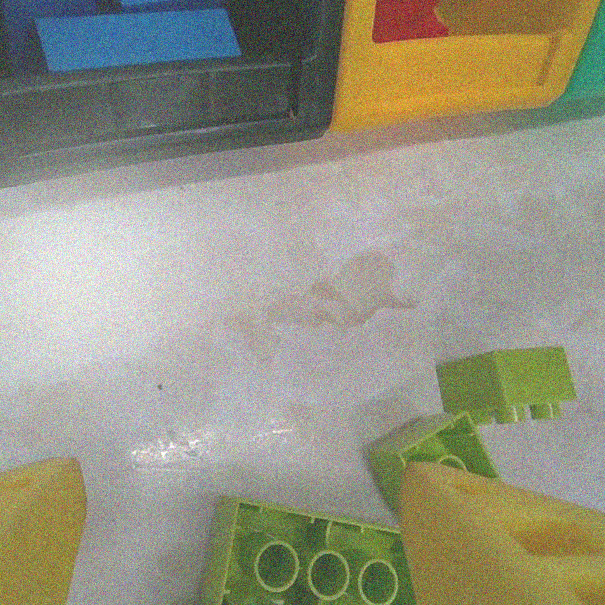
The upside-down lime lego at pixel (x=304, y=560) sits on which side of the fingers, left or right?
Right.
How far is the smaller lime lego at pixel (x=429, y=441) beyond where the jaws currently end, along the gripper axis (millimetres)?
Something like 61 millimeters.
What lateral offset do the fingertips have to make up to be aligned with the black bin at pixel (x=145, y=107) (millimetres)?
Approximately 29 millimeters to the left.
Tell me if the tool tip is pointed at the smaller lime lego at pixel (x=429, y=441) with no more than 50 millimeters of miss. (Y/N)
N
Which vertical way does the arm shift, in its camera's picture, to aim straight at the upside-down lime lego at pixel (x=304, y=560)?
Move down in the image.
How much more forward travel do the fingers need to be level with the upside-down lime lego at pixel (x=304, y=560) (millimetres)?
28 millimeters.
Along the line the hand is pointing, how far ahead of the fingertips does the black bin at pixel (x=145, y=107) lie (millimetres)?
Around 91 millimeters forward.
